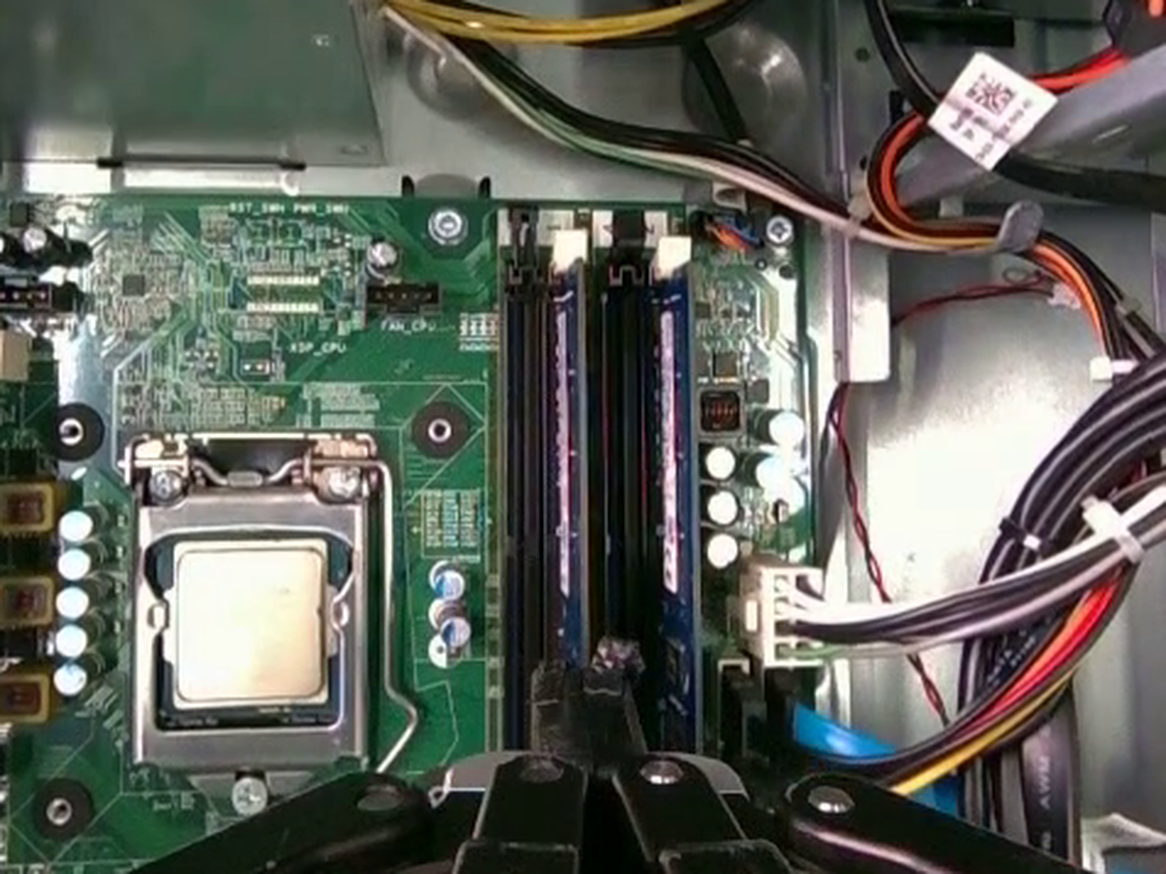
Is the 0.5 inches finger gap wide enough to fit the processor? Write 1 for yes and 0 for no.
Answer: 0
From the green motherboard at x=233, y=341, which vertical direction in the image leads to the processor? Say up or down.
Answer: Down
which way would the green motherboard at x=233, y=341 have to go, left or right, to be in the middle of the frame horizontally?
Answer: Right
